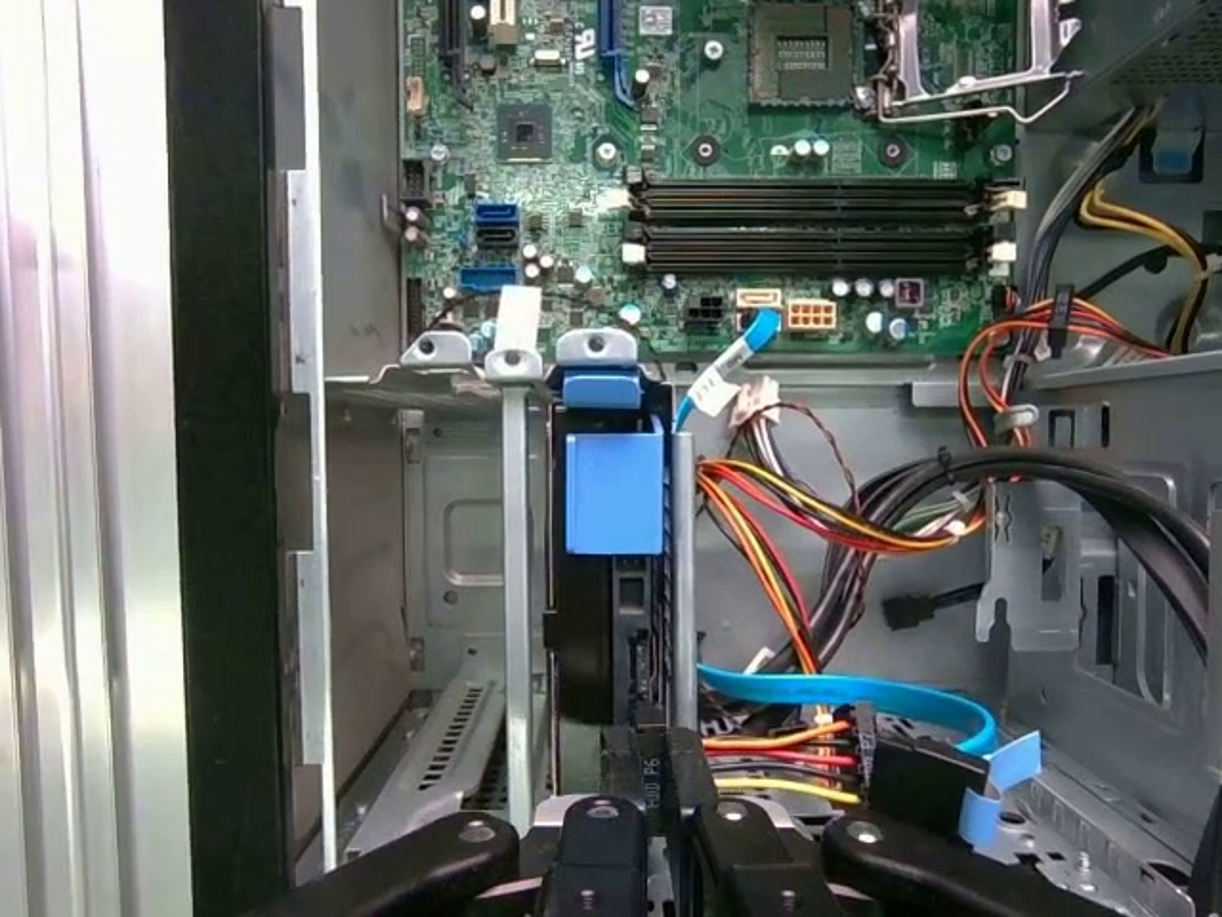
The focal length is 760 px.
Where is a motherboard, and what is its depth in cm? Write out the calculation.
Pixel: (684, 167)
Edges: (401, 179), (1011, 179)
Size in the image = 1011 - 401 = 610 px
True size ≈ 23.6 cm
Distance from the camera = focal length × true size / size in the image = 760 × 23.6 / 610 = 29.4 cm
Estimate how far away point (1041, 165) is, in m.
0.31
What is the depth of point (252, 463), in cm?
14.6
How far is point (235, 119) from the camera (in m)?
0.14
